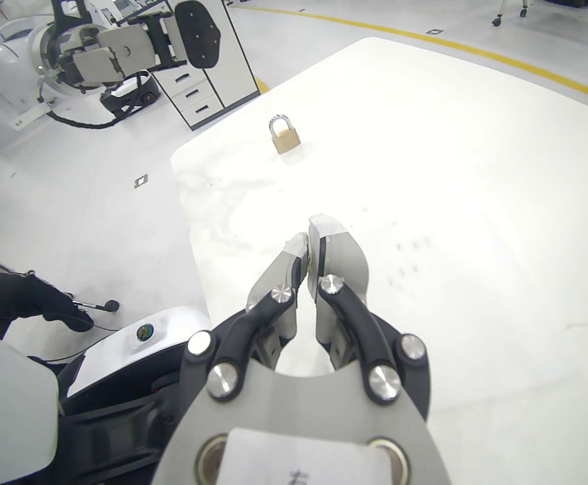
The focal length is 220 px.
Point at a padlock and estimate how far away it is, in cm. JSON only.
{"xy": [286, 138], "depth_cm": 38.5}
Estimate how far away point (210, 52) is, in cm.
22.9
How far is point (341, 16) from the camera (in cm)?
302.6
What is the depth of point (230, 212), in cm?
35.4
